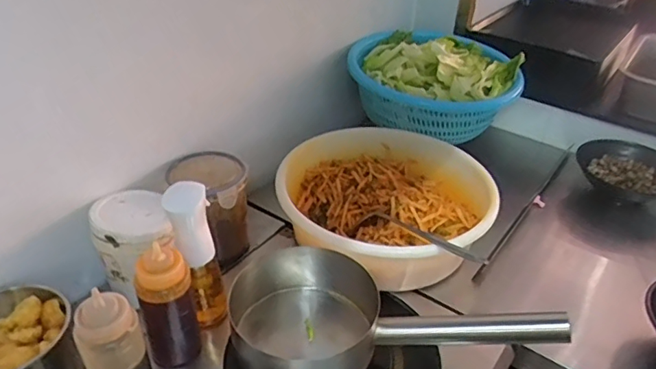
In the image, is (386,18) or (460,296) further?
(386,18)

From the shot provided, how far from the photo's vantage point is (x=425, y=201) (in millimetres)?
911

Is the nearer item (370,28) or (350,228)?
(350,228)

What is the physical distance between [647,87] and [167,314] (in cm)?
119.2

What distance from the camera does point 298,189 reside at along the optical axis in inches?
38.99

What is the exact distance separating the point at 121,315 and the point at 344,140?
61.7 centimetres

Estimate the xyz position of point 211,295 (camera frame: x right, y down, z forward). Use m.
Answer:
(-0.172, 0.164, 0.768)

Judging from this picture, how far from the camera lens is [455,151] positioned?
1014 millimetres

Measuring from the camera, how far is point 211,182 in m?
0.876

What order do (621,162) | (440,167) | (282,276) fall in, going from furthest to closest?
(621,162) > (440,167) > (282,276)

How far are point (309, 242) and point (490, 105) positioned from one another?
0.486 metres

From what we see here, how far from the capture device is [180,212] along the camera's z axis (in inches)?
26.11

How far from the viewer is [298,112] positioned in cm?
154.3

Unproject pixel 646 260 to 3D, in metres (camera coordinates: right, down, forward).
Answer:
(0.658, 0.157, 1.079)

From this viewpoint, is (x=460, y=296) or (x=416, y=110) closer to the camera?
(x=460, y=296)

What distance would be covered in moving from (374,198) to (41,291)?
552 mm

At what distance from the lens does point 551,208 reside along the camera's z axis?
108.1 cm

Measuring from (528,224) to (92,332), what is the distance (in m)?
0.813

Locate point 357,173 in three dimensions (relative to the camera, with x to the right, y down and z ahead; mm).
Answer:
(59, -21, 1022)

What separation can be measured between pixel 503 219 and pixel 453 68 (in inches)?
12.80

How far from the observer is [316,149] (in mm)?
1032

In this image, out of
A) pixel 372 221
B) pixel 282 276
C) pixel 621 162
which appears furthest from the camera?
pixel 621 162

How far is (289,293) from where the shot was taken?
0.820m
